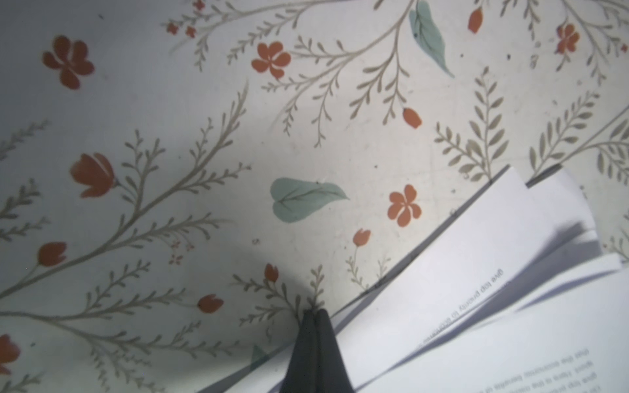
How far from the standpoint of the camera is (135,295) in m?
0.089

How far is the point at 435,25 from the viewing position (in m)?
0.097

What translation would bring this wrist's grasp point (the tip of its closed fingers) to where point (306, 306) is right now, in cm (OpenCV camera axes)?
(-0.3, -0.6, 0.3)

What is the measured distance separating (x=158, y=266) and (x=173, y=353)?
1.39 inches

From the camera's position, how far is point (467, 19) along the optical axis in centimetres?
9.8

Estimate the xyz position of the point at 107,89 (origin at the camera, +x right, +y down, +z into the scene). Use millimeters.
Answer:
(-79, -38, 84)

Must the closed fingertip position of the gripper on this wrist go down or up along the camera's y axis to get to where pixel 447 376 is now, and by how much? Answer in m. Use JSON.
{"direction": "down", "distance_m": 0.029}

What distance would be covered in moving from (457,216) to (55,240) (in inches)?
6.59

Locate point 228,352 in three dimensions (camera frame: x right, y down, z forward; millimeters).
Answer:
(-37, 63, 94)

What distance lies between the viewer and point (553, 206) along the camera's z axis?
0.108 metres

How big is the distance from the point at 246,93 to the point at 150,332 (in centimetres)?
10.0

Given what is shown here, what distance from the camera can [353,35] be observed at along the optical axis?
0.305 ft

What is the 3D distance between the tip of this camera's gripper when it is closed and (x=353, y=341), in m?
0.022

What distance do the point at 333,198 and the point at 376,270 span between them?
3.6 cm

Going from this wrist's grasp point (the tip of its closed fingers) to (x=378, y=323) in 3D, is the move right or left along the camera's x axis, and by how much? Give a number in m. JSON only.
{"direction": "right", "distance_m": 0.030}

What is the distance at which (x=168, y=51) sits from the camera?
8.6cm

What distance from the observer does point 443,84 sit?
0.324 feet

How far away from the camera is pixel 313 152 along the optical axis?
0.094m

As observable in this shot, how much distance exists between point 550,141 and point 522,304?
0.243 ft

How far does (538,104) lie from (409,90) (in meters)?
0.065

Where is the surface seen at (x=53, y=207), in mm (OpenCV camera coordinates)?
(-100, 4, 84)

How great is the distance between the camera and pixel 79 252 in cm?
8.6
